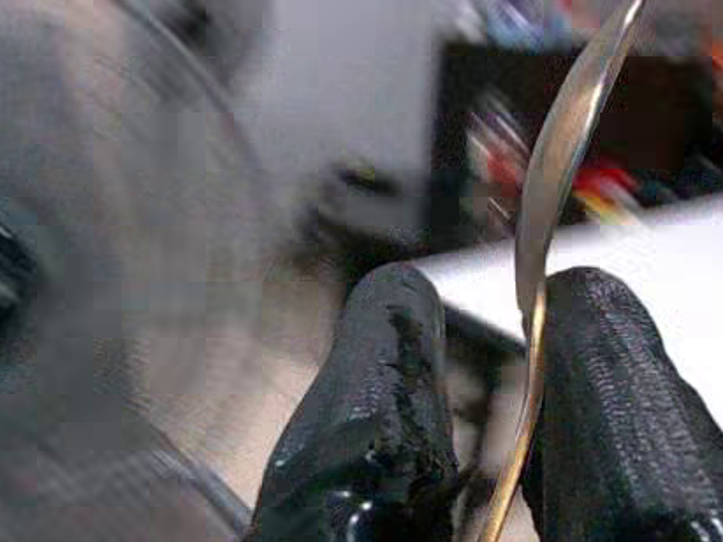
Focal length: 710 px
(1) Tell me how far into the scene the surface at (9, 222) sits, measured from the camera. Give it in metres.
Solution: approx. 0.427 m
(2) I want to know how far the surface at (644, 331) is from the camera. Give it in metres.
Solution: approx. 0.075 m
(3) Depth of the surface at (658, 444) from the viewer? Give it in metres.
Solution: approx. 0.060 m
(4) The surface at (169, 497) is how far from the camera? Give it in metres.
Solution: approx. 0.700 m
